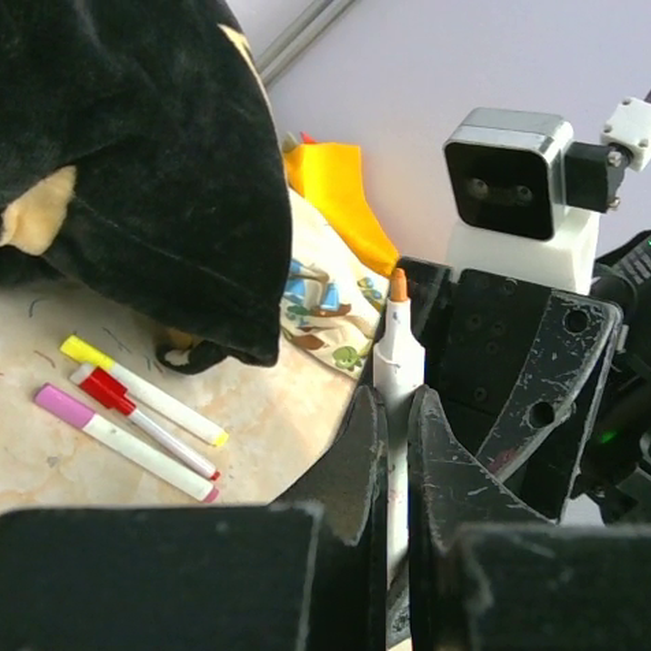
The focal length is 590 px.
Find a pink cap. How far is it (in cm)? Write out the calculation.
Position in the image: (74, 413)
Edges: (39, 391), (88, 421)
Apparent size = sqrt((88 - 39)^2 + (421 - 391)^2) = 57 px
True size ≈ 3.0 cm
Distance = focal length * true size / apparent size = 590 * 3.0 / 57 = 31.1 cm
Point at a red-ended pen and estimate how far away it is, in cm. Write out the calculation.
Position in the image: (90, 379)
Edges: (78, 368), (218, 477)
Apparent size = sqrt((218 - 78)^2 + (477 - 368)^2) = 177 px
True size ≈ 11.1 cm
Distance = focal length * true size / apparent size = 590 * 11.1 / 177 = 37.0 cm
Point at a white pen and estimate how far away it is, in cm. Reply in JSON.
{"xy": [397, 354], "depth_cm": 13.9}
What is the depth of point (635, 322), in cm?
26.1
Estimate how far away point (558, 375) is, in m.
0.189
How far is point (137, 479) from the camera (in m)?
0.348
